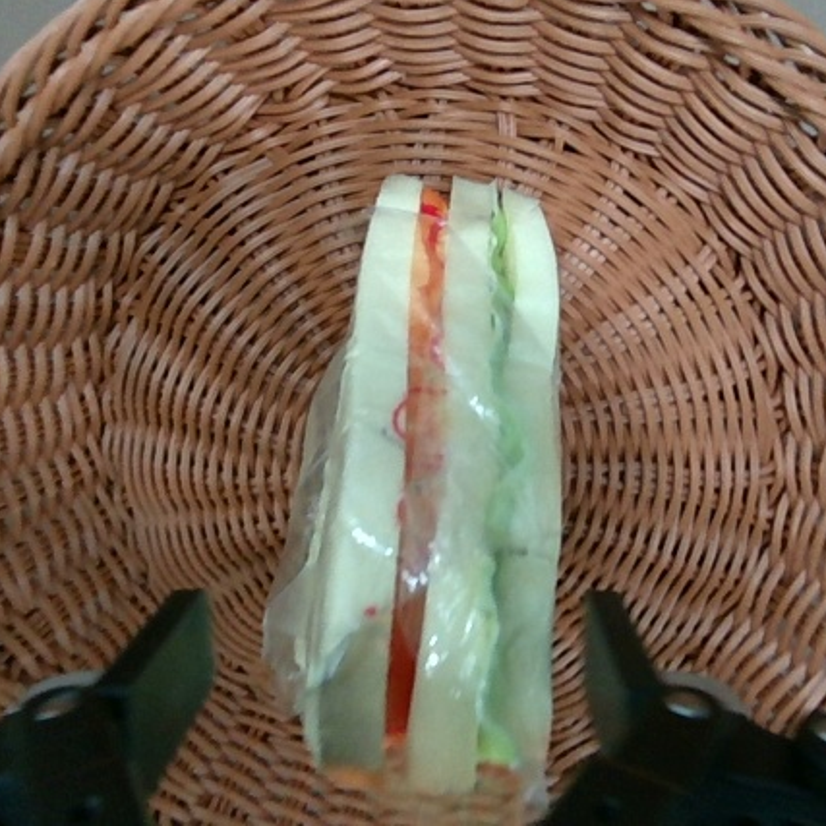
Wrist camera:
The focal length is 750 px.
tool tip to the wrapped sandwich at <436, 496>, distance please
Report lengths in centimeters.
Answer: 3.5 cm
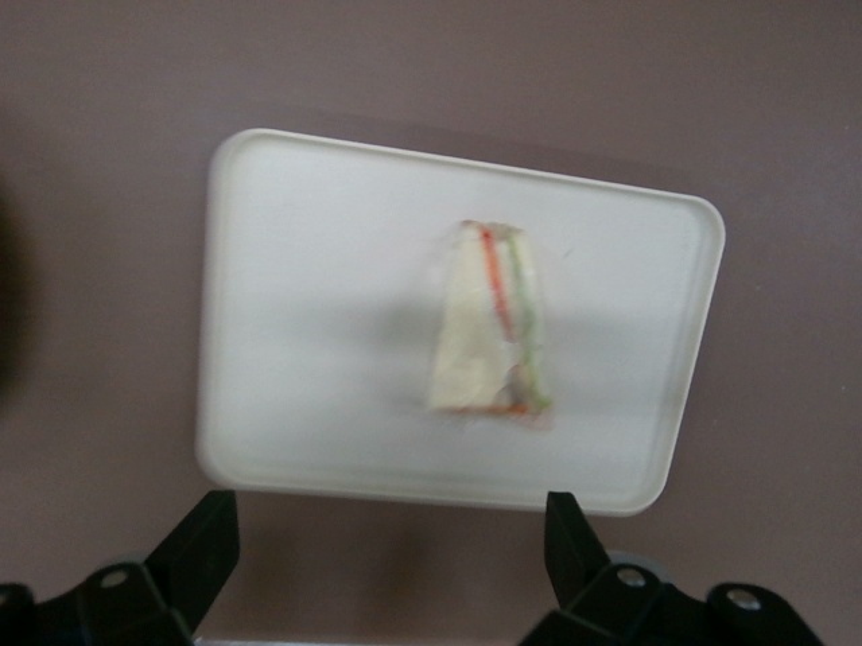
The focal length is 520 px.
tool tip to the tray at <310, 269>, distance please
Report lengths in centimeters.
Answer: 25.0 cm
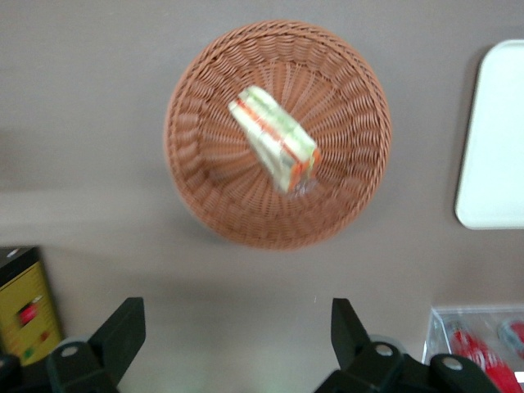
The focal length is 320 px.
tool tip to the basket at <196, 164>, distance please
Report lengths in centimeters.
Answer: 31.4 cm
